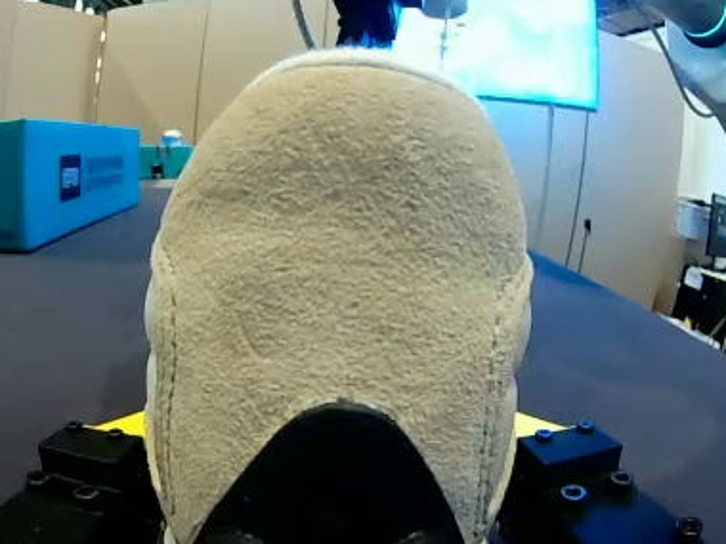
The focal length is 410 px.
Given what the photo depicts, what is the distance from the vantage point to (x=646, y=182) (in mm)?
2183

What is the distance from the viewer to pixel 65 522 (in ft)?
0.140

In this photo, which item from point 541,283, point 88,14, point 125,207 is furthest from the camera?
point 88,14

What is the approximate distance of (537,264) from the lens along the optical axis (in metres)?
0.483

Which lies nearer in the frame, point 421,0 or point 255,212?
point 255,212

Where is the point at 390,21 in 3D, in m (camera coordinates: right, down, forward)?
(0.021, -0.162, 0.227)

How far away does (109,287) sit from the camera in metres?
0.271

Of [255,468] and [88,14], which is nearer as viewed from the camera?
[255,468]

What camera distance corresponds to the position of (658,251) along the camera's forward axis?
2.312 m

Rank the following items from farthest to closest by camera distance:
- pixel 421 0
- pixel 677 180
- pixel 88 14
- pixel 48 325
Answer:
pixel 677 180
pixel 88 14
pixel 421 0
pixel 48 325

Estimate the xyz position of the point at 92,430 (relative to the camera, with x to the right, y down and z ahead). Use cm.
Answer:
(-5.7, 3.5, 6.8)

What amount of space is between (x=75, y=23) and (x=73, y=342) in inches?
113.80

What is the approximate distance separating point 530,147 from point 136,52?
2526mm

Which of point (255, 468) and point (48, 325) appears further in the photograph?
point (48, 325)

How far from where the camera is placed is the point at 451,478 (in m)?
0.057

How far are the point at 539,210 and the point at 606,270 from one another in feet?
2.352

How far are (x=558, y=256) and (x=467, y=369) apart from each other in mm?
2561

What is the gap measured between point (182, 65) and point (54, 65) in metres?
0.900

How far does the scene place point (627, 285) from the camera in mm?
2371

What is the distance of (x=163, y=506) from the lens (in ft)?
0.188

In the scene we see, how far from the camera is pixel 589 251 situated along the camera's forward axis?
90.79 inches

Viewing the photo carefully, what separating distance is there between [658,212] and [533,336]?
2.795 metres

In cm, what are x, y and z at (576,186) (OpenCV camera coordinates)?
(131.9, -50.8, 220.5)
